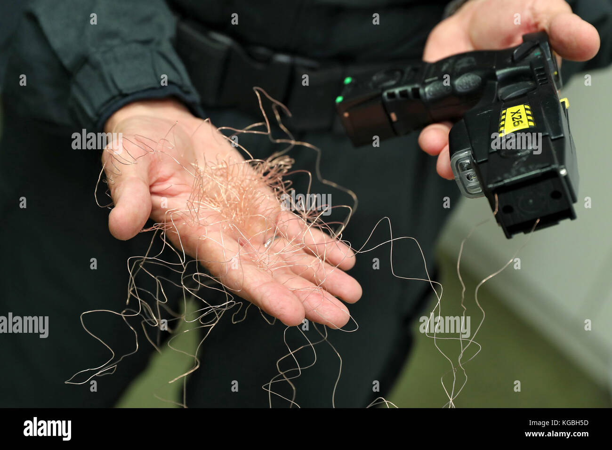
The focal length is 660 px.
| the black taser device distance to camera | 40.8 cm |
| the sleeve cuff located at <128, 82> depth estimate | 47.5 cm |
